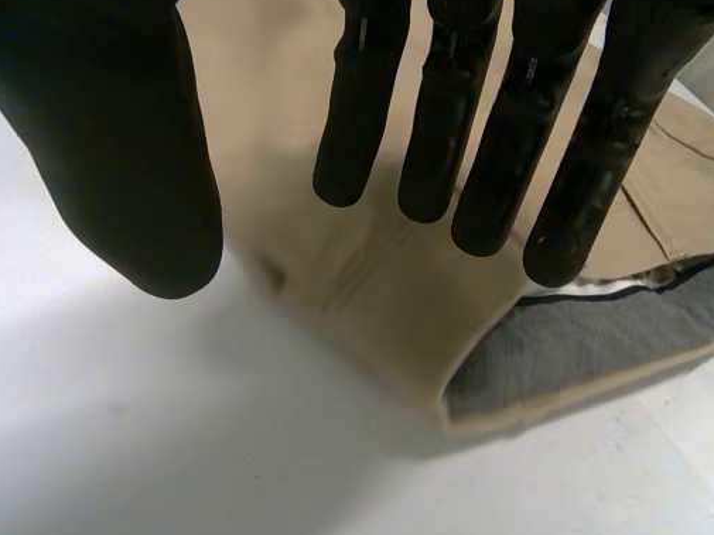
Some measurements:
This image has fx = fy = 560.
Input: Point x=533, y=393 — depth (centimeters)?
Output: Approximately 18.8 centimeters.
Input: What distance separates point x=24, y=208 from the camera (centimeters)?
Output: Approximately 15.9 centimeters.
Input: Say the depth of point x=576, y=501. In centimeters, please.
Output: Approximately 17.1 centimeters.
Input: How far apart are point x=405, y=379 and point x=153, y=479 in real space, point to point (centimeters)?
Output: Approximately 7.5 centimeters.
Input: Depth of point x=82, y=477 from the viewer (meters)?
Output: Approximately 0.122 meters.
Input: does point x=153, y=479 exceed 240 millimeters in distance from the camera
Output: No.
